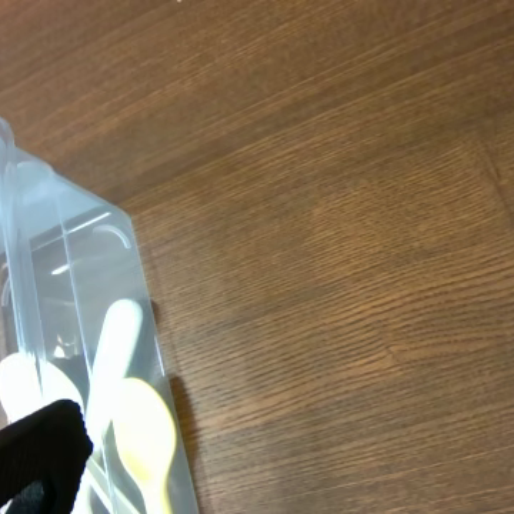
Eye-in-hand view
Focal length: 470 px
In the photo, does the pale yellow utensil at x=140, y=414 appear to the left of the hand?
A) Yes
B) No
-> A
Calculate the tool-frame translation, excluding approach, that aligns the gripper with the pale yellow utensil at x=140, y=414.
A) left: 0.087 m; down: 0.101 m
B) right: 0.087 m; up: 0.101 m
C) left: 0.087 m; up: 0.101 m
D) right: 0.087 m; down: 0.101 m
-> A
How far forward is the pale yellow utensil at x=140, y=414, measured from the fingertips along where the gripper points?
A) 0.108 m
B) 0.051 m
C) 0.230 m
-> A
